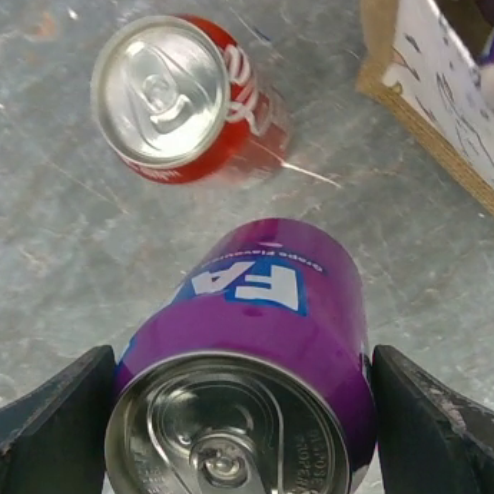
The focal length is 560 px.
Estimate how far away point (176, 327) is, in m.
0.122
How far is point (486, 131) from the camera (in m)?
0.165
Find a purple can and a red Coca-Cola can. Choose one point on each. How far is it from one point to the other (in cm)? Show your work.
Purple can: pixel (241, 431), depth ≈ 12.0 cm
Red Coca-Cola can: pixel (183, 108), depth ≈ 20.4 cm
Gap in the image plane ≈ 9.9 cm
Depth gap = 20.4 - 12.0 = 8.4 cm
Total distance = sqrt(gap in the image plane^2 + depth gap^2) = sqrt(9.9^2 + 8.4^2) = 13.0 cm
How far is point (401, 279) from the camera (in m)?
0.307
